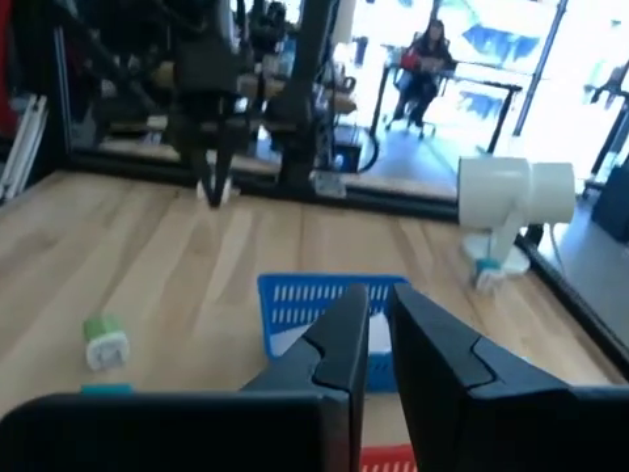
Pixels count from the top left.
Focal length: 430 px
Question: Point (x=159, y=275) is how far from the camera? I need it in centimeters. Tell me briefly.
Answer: Close to 47.5 cm.

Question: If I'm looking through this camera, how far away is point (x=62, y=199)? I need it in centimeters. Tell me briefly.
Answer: 59.3 cm or so.

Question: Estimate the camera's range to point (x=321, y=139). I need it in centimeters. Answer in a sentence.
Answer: I'd say 66.8 cm.

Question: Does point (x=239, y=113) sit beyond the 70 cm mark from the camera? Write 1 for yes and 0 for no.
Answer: 0

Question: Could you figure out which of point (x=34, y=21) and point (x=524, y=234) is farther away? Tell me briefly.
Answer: point (x=524, y=234)

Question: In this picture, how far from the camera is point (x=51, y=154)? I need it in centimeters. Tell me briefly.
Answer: Roughly 65.2 cm.

